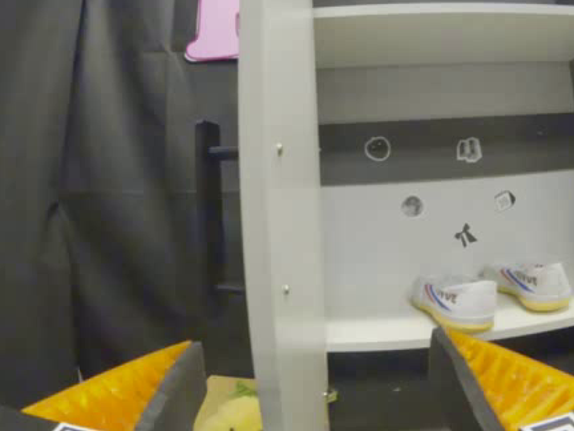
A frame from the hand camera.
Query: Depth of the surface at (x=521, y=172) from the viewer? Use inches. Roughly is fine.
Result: roughly 30 in
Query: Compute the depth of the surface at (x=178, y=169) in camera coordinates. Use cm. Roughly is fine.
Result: roughly 116 cm
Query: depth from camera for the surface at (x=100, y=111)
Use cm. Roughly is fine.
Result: roughly 114 cm
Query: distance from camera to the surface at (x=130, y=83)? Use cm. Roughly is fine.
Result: roughly 112 cm
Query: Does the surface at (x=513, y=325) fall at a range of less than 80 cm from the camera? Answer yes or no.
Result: yes
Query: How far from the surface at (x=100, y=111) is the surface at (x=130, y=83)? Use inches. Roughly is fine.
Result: roughly 5 in
